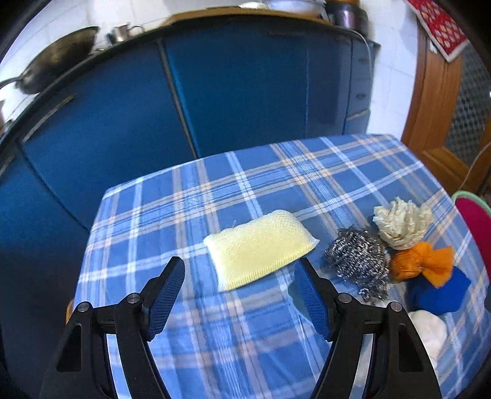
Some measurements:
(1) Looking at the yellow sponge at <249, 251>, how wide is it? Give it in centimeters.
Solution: 4.9 centimeters.
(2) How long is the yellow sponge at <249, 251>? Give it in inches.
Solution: 3.3 inches.
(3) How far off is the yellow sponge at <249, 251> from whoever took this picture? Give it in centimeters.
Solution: 15.4 centimeters.
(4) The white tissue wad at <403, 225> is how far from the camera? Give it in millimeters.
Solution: 124 millimeters.
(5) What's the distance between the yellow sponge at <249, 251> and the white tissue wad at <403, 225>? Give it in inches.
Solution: 5.6 inches.
